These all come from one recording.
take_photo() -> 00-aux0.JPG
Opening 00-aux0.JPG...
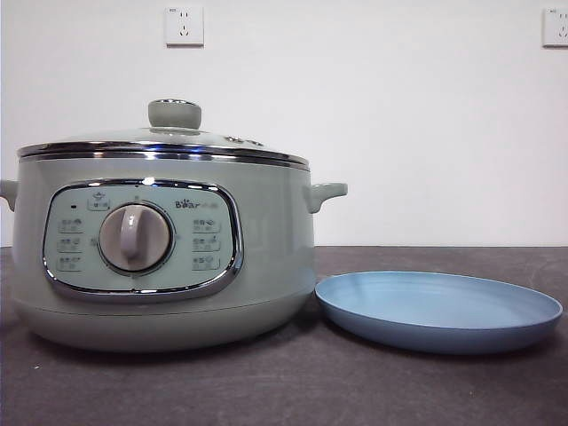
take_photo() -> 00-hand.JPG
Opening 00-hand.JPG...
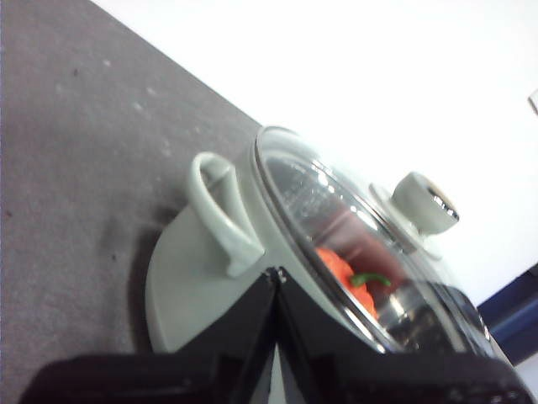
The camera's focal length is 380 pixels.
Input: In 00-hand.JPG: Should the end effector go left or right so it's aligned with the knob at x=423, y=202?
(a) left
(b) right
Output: (b) right
